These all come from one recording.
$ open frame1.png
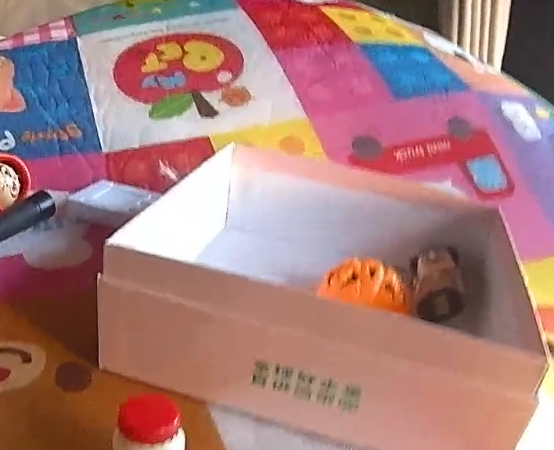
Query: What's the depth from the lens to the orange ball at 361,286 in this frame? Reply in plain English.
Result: From the look of it, the orange ball at 361,286 is 34.9 centimeters from the camera.
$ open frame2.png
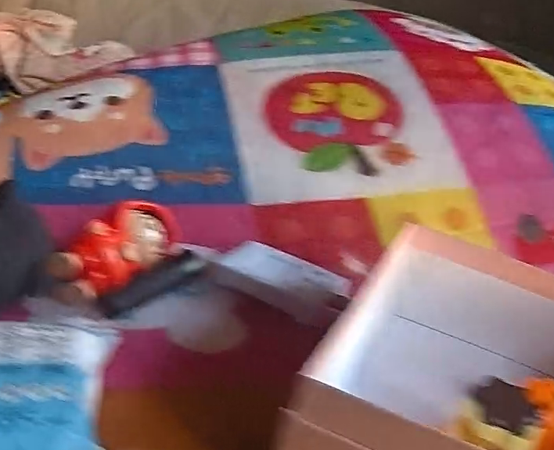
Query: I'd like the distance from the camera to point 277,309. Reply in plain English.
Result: Along the camera's viewing axis, point 277,309 is 38.1 centimeters out.
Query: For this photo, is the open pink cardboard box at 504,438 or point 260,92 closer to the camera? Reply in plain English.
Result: Of the open pink cardboard box at 504,438 and point 260,92, nearest the camera position is the open pink cardboard box at 504,438.
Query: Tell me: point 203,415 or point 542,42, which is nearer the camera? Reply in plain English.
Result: Of point 203,415 and point 542,42, the camera is closer to point 203,415.
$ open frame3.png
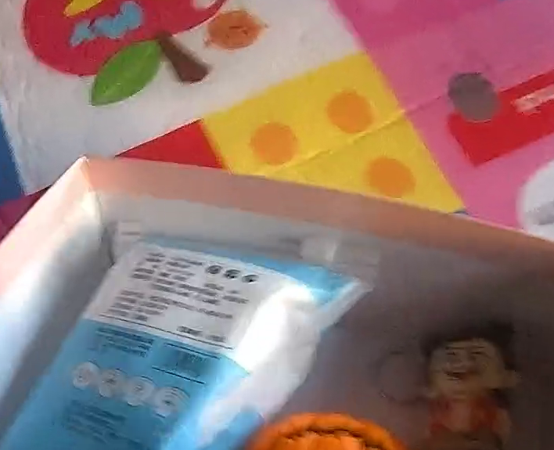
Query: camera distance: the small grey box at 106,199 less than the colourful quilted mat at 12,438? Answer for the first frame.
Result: No.
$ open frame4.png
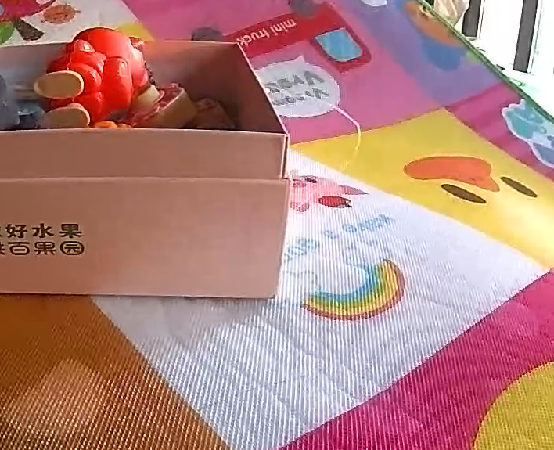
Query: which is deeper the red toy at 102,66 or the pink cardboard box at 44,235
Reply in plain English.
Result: Comparing the pink cardboard box at 44,235 and the red toy at 102,66, the more distant object is the red toy.
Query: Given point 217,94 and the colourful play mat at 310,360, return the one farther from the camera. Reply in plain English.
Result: Out of point 217,94 and the colourful play mat at 310,360, the one further from the camera is point 217,94.
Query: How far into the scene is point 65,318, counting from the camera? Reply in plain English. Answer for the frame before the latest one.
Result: Measured from the camera, point 65,318 is 20.6 centimeters away.
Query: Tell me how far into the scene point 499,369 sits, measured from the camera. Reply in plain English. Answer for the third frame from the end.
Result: The camera sees point 499,369 at a depth of 35.4 centimeters.
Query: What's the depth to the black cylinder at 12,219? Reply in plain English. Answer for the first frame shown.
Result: From the look of it, the black cylinder at 12,219 is 38.8 centimeters from the camera.
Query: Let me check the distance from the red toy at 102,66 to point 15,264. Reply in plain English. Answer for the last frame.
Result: The red toy at 102,66 and point 15,264 sit about 13.5 centimeters from each other.
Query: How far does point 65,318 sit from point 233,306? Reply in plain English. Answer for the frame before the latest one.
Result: Measured in 3D, the distance from point 233,306 to point 65,318 is 6.8 centimeters.
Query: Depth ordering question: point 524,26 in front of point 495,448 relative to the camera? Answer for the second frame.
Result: No.
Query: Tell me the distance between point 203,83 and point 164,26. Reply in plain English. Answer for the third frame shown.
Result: The distance separating point 203,83 and point 164,26 is roughly 4.8 centimeters.
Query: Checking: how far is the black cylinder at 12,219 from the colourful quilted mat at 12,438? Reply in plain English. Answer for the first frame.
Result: The straight-line distance between the black cylinder at 12,219 and the colourful quilted mat at 12,438 is 20.9 centimeters.
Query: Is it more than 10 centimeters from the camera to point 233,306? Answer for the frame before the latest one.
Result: Yes.
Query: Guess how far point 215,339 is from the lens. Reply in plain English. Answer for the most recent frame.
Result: The z-distance from the camera to point 215,339 is 20.9 centimeters.
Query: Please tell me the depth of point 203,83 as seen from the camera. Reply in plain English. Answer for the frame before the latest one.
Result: Point 203,83 appears at a camera distance of 30.5 centimeters.
